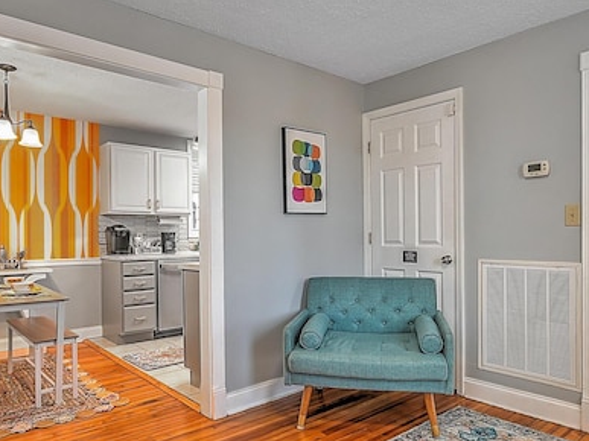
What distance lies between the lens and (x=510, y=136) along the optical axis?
3003 millimetres

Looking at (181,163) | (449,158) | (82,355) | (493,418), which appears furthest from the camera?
(181,163)

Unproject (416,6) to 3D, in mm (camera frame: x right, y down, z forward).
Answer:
(681, -1185, 2632)

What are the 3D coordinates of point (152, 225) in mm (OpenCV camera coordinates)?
(-1741, 74, 5876)

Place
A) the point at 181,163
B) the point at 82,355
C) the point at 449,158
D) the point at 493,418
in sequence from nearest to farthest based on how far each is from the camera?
the point at 493,418 → the point at 449,158 → the point at 82,355 → the point at 181,163

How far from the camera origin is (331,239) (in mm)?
3675

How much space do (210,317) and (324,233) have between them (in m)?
1.14

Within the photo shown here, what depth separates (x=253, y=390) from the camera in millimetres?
3140

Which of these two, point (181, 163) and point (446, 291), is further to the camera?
point (181, 163)

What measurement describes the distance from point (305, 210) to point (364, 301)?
0.79 meters

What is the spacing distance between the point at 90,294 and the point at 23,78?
8.09 feet

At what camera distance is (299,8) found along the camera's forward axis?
267 cm

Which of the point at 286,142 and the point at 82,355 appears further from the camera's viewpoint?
the point at 82,355

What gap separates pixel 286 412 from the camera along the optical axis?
9.80 ft

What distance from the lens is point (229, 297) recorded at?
3048mm

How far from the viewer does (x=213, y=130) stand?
2980 mm

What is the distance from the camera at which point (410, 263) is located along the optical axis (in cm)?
357

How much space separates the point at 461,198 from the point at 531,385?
129 centimetres

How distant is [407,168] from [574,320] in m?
1.54

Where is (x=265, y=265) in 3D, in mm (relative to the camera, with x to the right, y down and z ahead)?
(-195, 315, 3255)

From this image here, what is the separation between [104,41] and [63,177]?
3102mm

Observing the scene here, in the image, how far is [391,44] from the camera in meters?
3.15
